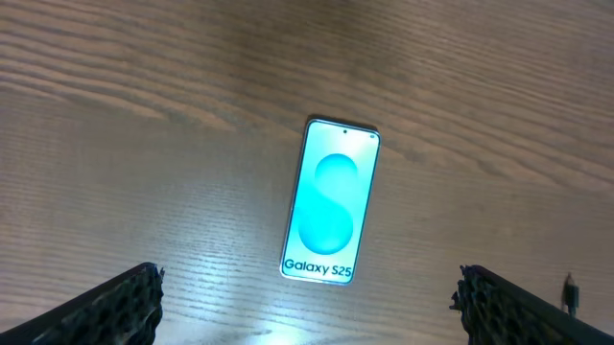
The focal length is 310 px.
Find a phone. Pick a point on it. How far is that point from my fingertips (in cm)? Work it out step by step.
Where the fingertips would meet: pixel (306, 283), depth: about 9.5 cm
Phone: pixel (340, 151), depth: about 28.3 cm
Ahead = object depth - fingertip depth = 28.3 - 9.5 = 18.8 cm
Right of the fingertips: about 2.9 cm
Down from the fingertips: about -5.3 cm
Distance = sqrt(ahead^2 + right^2 + down^2) = sqrt(18.8^2 + 2.9^2 + (-5.3)^2) = 19.7 cm
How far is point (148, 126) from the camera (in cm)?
26.4
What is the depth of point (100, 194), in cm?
26.2
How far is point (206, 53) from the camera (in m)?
0.266
